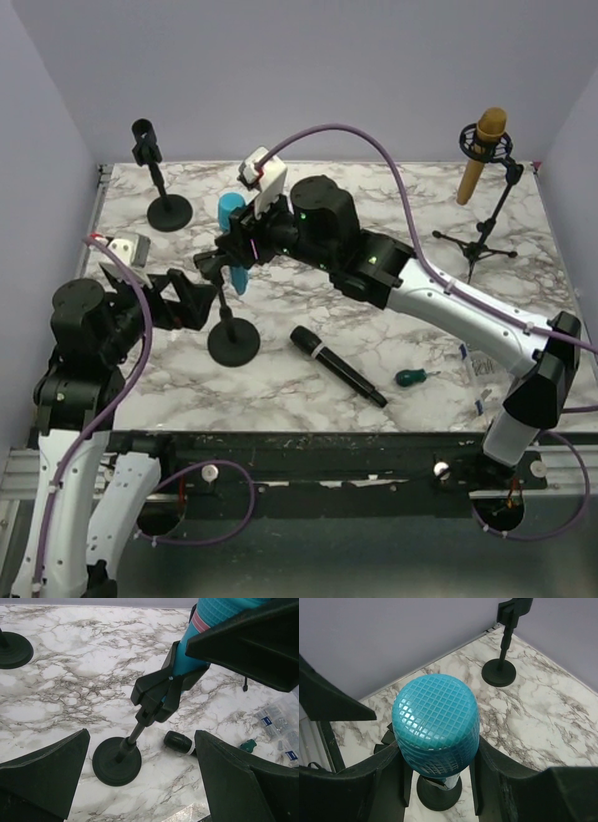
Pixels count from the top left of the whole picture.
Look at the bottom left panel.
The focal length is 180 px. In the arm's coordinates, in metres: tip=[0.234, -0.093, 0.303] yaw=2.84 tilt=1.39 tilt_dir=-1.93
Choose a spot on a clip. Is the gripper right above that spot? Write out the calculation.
Clip: pixel (156, 691)
Going straight down, the gripper lands at: (110, 782)
Error right in the image ≈ 0.005 m
Error up in the image ≈ 0.030 m
Image right, in the arm's axes = (cos(yaw), sin(yaw)) = (cos(2.84), sin(2.84)) = (-0.955, 0.297)
Image up, in the arm's axes = (-sin(yaw), cos(yaw)) = (-0.297, -0.955)
Move = error right * image right + error up * image up = 0.005 * (-0.955, 0.297) + 0.030 * (-0.297, -0.955) = (-0.014, -0.027) m
Target = tip + move = (0.234, -0.093) + (-0.014, -0.027) = (0.220, -0.120) m
Distance to move = sqrt((-0.014)^2 + (-0.027)^2) = 0.030 m
Lined up (within 0.02 m)? 0.030 >= 0.02, so no
